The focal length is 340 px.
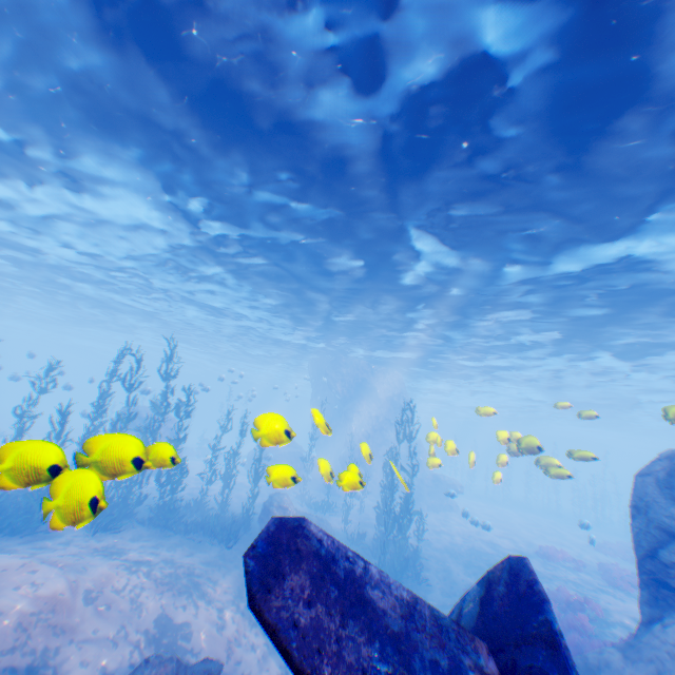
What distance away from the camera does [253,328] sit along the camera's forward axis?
1185 inches

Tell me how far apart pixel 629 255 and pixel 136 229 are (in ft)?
65.7

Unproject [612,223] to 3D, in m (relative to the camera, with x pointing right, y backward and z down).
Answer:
(8.34, -10.24, -3.47)

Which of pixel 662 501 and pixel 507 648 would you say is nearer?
pixel 507 648

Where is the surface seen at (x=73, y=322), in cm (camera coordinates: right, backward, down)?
(-3334, -4259, -193)

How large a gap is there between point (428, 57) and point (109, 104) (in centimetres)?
844

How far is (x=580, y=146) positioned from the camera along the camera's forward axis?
26.3 ft

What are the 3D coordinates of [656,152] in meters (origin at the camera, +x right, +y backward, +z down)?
(7.41, -7.84, -4.30)

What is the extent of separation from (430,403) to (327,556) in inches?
2376

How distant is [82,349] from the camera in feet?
240

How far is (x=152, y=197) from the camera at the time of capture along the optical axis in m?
13.1

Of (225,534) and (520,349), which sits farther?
(520,349)

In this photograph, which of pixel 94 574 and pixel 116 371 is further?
pixel 116 371

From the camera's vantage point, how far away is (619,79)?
655cm

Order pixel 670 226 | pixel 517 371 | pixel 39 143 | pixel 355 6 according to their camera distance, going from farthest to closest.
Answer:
1. pixel 517 371
2. pixel 39 143
3. pixel 670 226
4. pixel 355 6

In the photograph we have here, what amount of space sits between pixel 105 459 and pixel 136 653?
8.14 metres

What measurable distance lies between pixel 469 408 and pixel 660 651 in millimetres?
53366

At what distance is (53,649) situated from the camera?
7.00 m

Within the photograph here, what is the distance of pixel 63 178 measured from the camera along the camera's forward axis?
12.9 meters

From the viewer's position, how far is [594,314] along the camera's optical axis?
16.3 m

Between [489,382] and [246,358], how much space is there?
30704 mm

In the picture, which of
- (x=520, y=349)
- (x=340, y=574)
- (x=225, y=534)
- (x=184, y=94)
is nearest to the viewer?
(x=340, y=574)

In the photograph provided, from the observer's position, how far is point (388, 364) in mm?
34875
